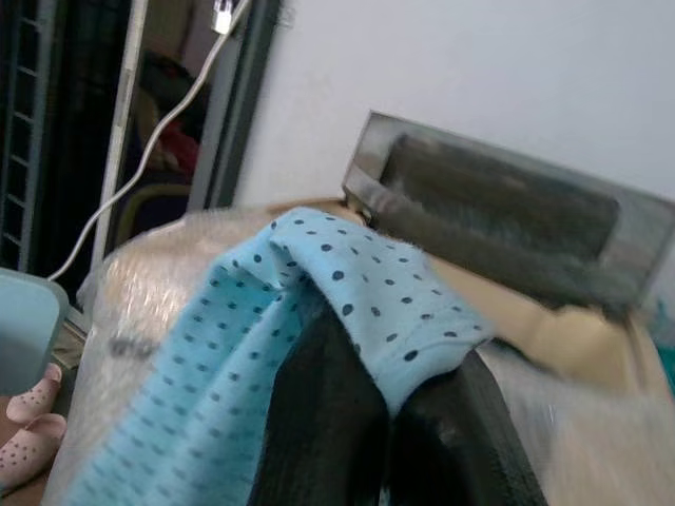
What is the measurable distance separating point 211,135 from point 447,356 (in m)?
0.937

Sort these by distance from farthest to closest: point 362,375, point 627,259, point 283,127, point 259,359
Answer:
point 283,127
point 627,259
point 259,359
point 362,375

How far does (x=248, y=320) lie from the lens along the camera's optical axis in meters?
0.106

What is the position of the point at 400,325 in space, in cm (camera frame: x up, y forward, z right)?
(-1.2, 6.7, 1.0)

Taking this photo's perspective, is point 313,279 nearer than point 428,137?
Yes

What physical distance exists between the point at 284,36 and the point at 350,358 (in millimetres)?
941

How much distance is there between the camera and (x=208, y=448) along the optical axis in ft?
0.307

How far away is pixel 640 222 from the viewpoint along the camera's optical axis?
0.518 meters

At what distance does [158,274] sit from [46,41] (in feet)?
3.803

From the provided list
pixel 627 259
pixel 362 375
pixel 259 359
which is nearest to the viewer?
pixel 362 375

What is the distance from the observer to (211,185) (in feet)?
2.985

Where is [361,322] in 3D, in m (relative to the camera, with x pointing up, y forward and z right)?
(-0.011, 0.066, 0.004)

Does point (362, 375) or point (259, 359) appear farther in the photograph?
point (259, 359)

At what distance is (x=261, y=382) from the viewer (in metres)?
0.091

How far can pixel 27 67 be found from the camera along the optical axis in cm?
119.3

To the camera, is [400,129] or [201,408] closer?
[201,408]

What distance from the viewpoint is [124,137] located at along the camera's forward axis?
3.927 feet

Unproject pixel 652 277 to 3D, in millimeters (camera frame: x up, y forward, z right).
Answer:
(-36, 509, 374)

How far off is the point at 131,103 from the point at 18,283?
2.573 ft

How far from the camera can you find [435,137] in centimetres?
67.2

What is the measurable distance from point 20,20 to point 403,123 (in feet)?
3.777

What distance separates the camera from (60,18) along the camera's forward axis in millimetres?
1126
